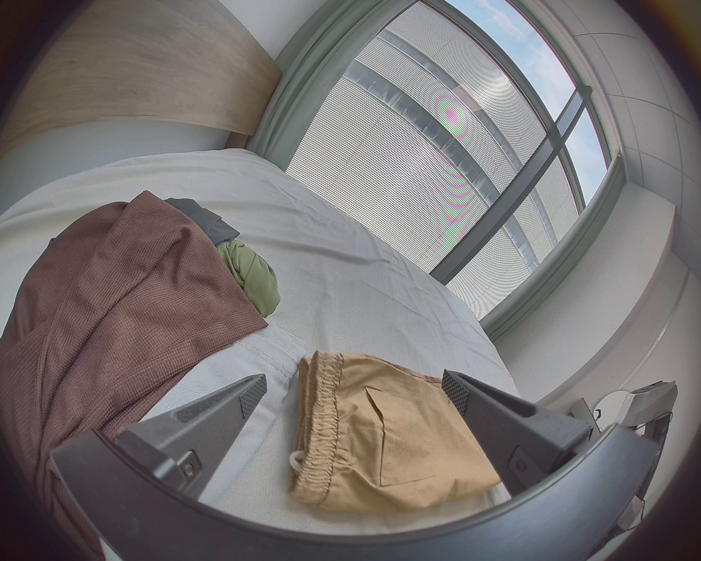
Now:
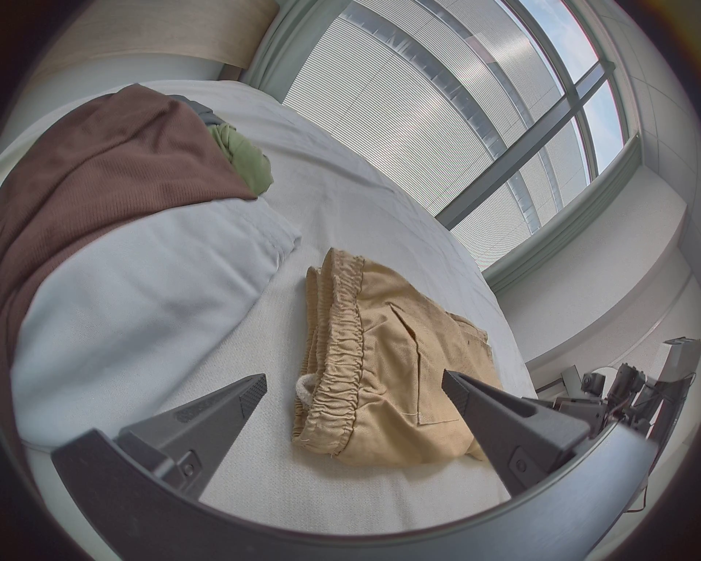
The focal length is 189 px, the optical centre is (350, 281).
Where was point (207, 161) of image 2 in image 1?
[223, 294]
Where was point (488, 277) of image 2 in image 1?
[489, 323]
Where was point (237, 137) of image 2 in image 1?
[247, 258]
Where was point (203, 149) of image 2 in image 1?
[218, 281]
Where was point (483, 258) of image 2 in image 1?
[481, 306]
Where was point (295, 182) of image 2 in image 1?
[298, 283]
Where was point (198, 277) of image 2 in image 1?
hidden
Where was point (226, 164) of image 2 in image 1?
[239, 293]
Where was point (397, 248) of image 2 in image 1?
[390, 334]
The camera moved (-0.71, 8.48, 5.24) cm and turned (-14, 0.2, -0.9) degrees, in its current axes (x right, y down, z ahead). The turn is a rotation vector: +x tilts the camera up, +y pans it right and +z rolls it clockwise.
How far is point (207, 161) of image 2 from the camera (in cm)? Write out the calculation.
In image 1: (223, 294)
Lens distortion: too large to triangulate
Depth ≈ 14.1 cm
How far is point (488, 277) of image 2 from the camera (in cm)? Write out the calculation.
In image 1: (489, 323)
Lens distortion: too large to triangulate
Depth ≈ 153.4 cm
